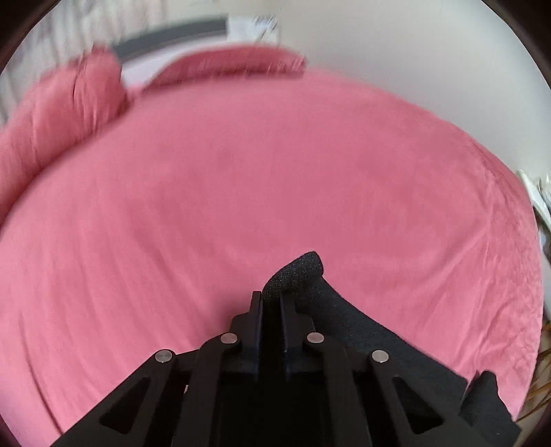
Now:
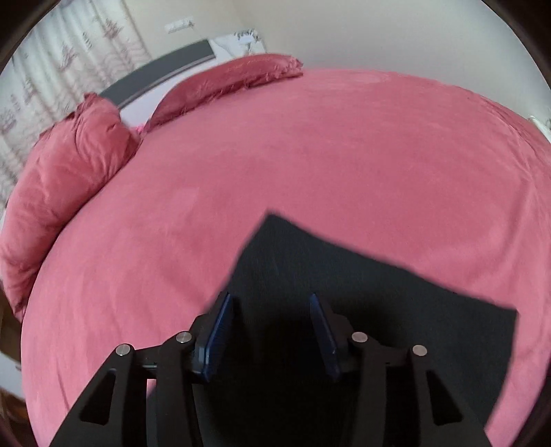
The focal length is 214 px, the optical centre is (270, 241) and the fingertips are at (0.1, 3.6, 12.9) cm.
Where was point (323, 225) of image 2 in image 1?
[274, 218]
